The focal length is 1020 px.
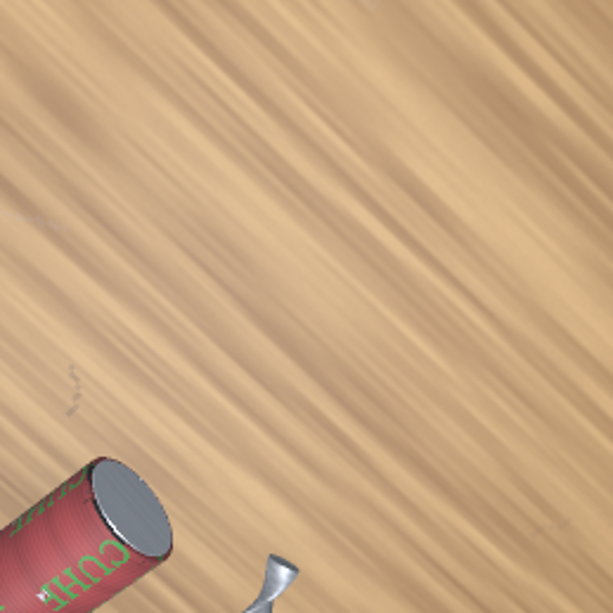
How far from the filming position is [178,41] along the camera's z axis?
0.360 ft

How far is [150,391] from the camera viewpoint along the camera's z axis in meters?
0.119

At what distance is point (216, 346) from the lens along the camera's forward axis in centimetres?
11.7

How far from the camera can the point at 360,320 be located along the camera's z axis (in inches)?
4.52

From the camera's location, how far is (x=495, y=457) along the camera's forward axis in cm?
11.7

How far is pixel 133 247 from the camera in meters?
0.115

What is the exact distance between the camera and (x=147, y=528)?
0.115 m

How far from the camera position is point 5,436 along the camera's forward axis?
0.123m
